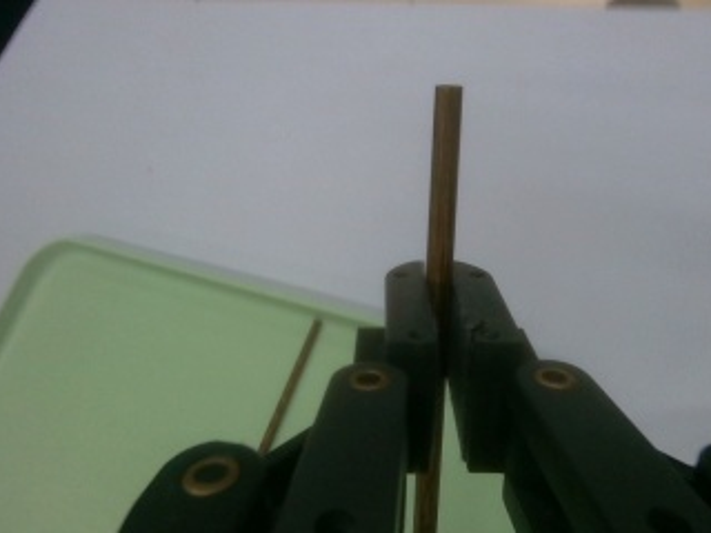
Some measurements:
> How much farther away does the spot at pixel (563, 207) sit than the spot at pixel (487, 360)? (in centimetres) Number only.
16.8
> how far is the spot at pixel (29, 61) from the stick seen at (443, 189) in real life
(in centimetres) Number only.
52.3
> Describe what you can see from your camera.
My dark gripper jaws are closed around a thin brown stick that points upright in the view. Below is a pale green tray with another thin brown stick on it, and a plain whitish surface fills much of the background.
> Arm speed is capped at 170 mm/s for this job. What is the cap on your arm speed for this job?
My arm speed is capped at 170 mm/s.
> How much distance separates the camera from the spot at pixel (541, 41)? (in centimetres) Number only.
27.8
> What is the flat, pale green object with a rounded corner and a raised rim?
It looks like a shallow plastic tray.
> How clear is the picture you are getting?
The picture is rather soft and grainy, with dim, muted lighting.
